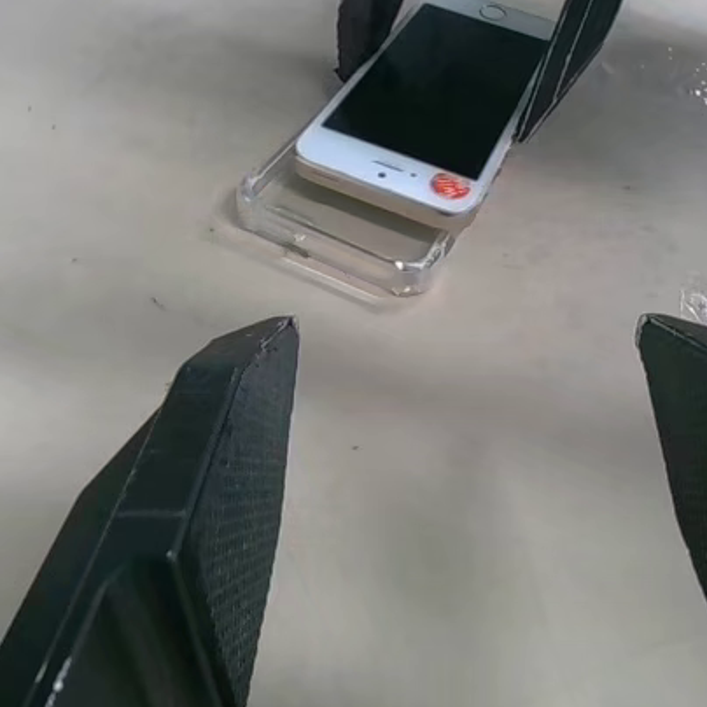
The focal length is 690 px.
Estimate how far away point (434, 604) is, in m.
0.126
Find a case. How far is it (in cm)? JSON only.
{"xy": [377, 252], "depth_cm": 18.8}
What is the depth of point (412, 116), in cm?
20.9
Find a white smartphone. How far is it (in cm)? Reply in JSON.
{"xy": [412, 139], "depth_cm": 20.2}
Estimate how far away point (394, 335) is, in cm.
16.9
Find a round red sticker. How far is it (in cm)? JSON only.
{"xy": [447, 184], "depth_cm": 19.1}
